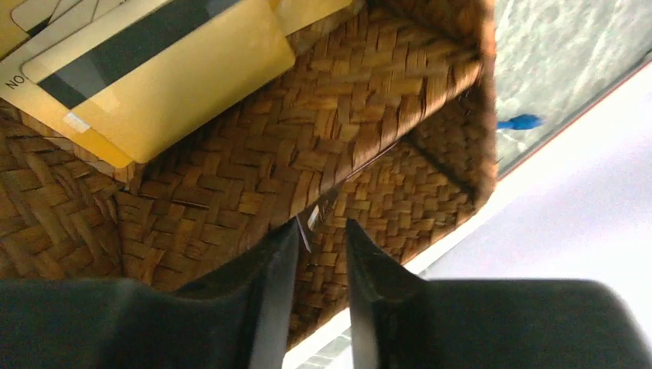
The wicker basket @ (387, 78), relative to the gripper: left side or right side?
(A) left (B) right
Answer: B
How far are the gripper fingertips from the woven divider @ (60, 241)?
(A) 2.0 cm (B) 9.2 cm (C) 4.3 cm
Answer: B
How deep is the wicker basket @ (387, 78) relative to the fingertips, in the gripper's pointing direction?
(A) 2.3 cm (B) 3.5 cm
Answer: B
